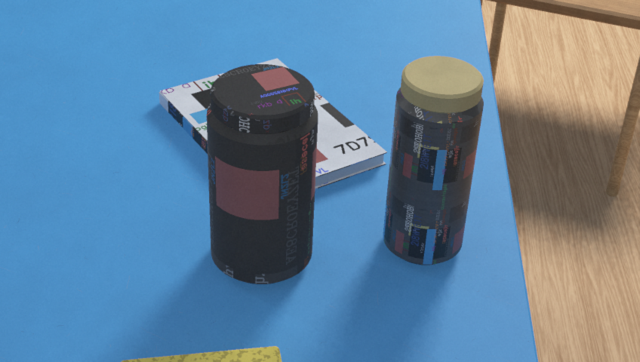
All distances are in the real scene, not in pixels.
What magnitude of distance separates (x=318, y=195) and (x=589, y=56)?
89.71 inches

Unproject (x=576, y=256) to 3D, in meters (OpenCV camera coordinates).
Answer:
(0.555, 0.162, 2.237)

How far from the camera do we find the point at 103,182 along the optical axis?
85.1cm

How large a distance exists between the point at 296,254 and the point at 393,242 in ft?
0.26

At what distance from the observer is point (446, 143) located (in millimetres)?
710

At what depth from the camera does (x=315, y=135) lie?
0.71 metres

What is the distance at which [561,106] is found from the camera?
2731 millimetres

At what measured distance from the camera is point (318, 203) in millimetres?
839

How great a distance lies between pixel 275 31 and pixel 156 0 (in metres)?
0.14

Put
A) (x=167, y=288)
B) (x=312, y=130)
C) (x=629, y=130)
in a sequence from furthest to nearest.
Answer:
(x=629, y=130)
(x=167, y=288)
(x=312, y=130)

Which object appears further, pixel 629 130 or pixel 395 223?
pixel 629 130

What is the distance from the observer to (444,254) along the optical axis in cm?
77.2

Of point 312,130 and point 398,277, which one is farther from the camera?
point 398,277

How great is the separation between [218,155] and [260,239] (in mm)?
69

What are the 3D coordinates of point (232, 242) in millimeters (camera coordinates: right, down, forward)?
(-62, 44, 733)

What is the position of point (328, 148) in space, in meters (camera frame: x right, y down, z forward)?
(0.007, -0.028, 0.881)

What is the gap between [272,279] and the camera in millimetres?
748

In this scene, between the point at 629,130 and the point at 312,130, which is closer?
the point at 312,130

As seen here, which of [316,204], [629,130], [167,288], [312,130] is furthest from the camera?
[629,130]

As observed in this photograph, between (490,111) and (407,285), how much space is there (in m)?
0.26

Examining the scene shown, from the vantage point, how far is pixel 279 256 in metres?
0.74

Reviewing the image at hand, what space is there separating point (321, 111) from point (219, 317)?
0.865 feet

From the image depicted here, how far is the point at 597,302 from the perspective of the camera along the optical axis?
212.0 cm
